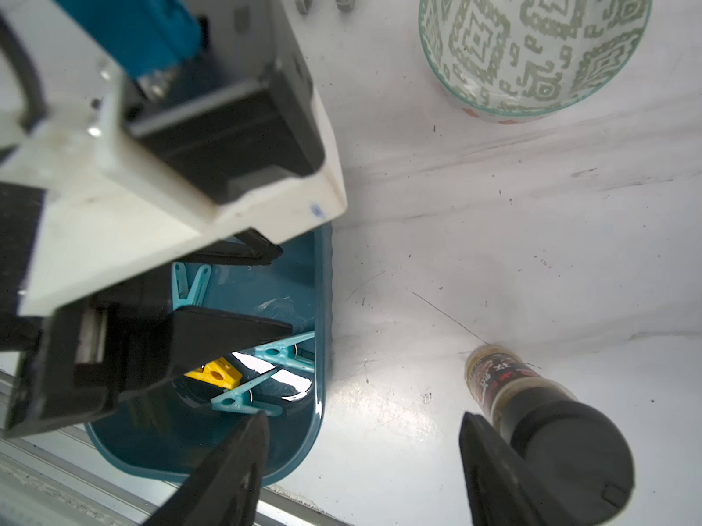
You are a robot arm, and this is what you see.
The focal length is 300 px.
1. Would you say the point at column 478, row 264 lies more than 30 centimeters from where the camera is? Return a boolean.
False
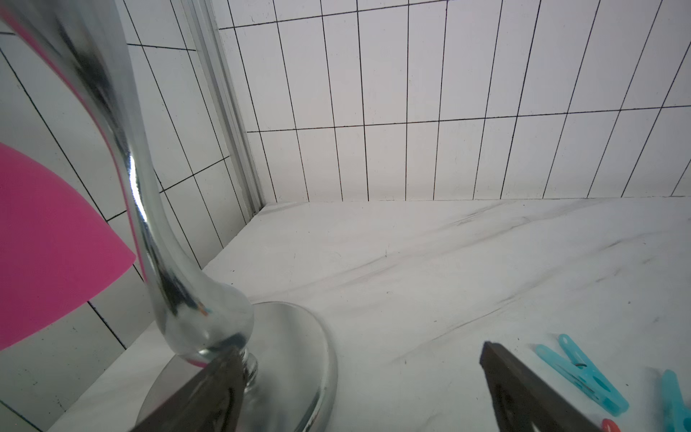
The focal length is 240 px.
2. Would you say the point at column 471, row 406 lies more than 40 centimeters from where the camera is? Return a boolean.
False
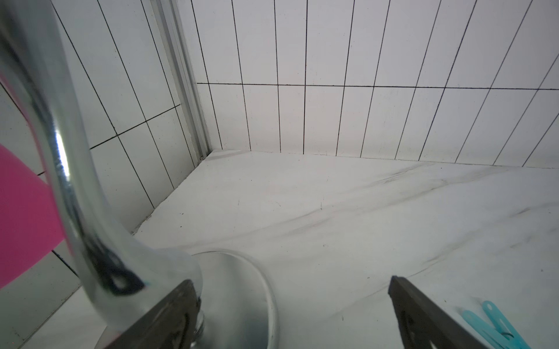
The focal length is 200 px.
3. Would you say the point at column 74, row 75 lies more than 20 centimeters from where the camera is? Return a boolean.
True
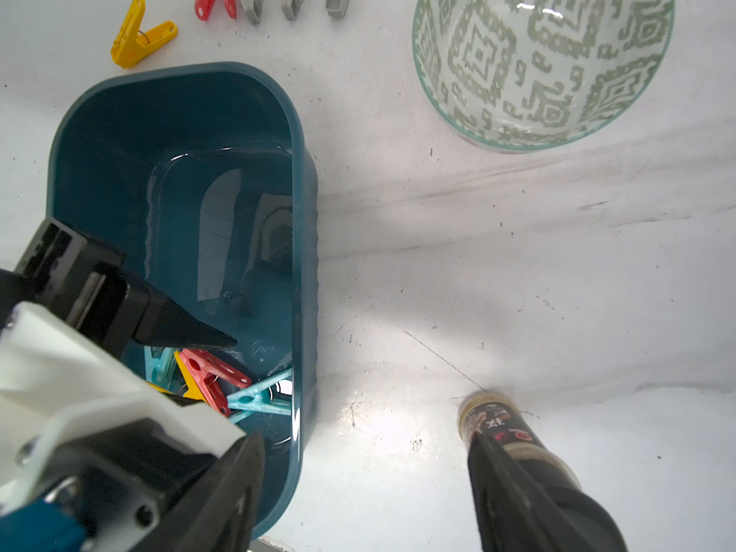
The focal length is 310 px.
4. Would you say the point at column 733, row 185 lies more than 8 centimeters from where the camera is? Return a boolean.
True
